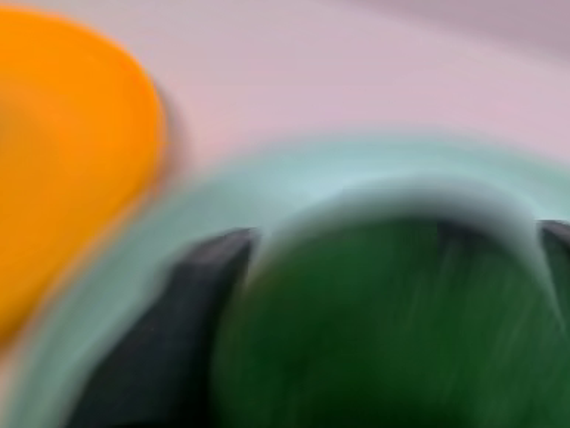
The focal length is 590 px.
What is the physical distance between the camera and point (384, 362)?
0.069 metres

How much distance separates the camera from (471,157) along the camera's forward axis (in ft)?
0.645

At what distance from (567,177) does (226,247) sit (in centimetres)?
14.6

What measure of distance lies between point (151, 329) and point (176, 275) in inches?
0.47

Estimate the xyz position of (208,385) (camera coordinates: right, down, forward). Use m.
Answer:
(-0.009, 0.020, 0.069)

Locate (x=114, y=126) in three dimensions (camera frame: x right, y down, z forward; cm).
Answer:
(-6.3, -3.3, 22.2)

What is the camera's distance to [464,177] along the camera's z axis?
193 mm

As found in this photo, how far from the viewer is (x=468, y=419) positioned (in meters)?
0.064

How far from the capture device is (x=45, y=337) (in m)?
0.152

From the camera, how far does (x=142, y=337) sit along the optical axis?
0.230 feet

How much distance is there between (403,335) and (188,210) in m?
0.120

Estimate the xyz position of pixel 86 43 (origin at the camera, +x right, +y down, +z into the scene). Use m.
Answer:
(-0.084, -0.073, 0.254)

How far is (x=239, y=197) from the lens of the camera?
0.187 meters

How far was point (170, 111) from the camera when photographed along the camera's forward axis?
0.244 metres

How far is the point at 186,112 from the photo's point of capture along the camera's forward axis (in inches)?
9.58
